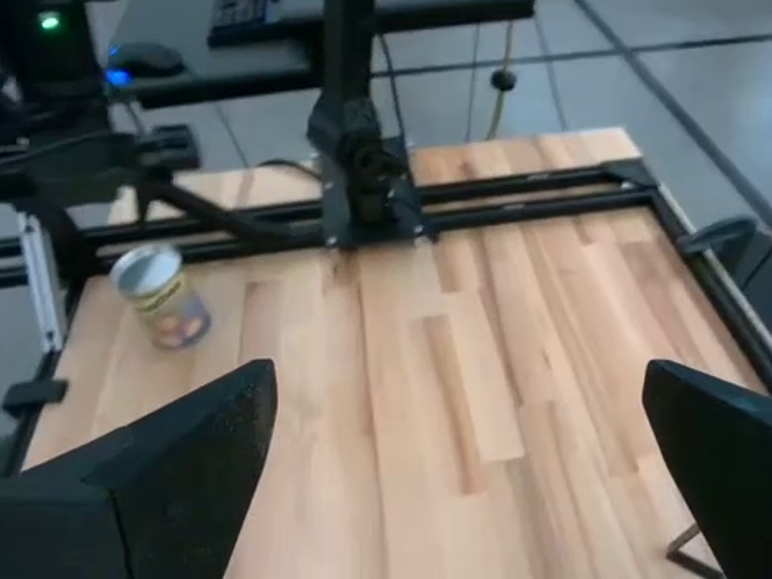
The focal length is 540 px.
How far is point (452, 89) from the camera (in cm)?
262.3
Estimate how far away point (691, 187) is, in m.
2.089
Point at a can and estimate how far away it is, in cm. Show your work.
Position in the image: (148, 275)
Edge pixels: (133, 249), (195, 342)
Span in the image = √((195 − 133)² + (342 − 249)²) = 112 px
True span ≈ 11.6 cm
Distance from the camera = focal length × true span ÷ span in the image = 540 × 11.6 ÷ 112 = 55.9 cm
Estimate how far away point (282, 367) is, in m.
0.565
